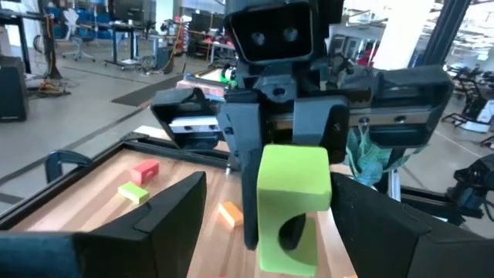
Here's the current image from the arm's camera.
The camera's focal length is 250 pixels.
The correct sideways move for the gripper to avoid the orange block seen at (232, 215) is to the right.
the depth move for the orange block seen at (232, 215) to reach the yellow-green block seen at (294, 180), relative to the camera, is closer
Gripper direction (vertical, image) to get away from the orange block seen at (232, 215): up.
